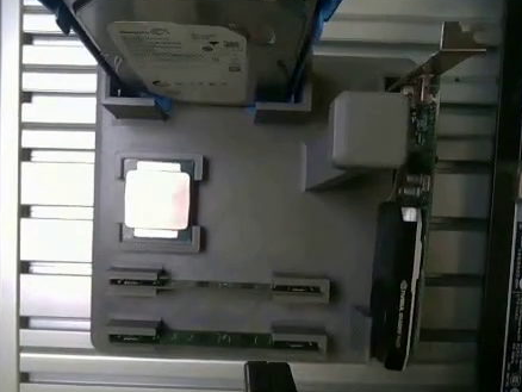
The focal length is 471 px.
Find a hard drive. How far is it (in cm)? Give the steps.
Position in the image: (192, 40)
Edge pixels: (95, 42), (307, 42)
Span in pixels = 307 - 95 = 212 px
True span ≈ 9.8 cm
Distance = focal length × true span / span in pixels = 471 × 9.8 / 212 = 21.8 cm
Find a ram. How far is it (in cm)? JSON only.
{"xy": [216, 338], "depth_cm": 32.4}
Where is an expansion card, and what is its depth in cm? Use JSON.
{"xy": [403, 253], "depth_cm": 24.7}
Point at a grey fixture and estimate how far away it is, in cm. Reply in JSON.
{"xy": [241, 234], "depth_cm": 32.0}
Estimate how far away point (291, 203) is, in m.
0.318
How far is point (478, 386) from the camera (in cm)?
31.5
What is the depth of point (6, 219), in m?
0.332
